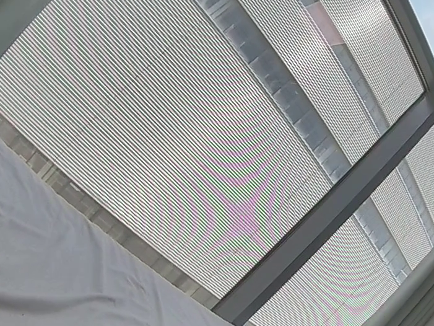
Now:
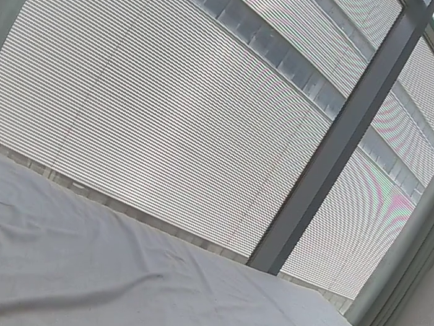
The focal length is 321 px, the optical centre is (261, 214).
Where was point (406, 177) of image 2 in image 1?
[395, 256]
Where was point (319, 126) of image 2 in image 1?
[319, 188]
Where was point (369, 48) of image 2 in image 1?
[385, 123]
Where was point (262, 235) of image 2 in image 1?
[237, 283]
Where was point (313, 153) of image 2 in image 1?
[306, 214]
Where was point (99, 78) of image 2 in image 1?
[113, 86]
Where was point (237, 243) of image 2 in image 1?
[215, 285]
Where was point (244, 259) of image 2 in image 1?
[213, 303]
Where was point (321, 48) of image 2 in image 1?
[338, 112]
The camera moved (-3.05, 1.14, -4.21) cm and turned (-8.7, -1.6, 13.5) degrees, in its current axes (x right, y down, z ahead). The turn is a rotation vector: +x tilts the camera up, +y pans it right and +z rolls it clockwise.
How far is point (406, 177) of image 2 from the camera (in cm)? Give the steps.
Match in image 1: (395, 256)
Lens distortion: too large to triangulate
Estimated depth: about 185.4 cm
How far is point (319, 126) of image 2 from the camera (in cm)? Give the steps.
Match in image 1: (319, 188)
Lens distortion: small
Without the rotation = (319, 188) rotated by (8.7, 1.6, -13.5) degrees = (316, 124)
Shift in x = 316 - 319 = -3 px, too small to triangulate
Estimated depth: about 154.4 cm
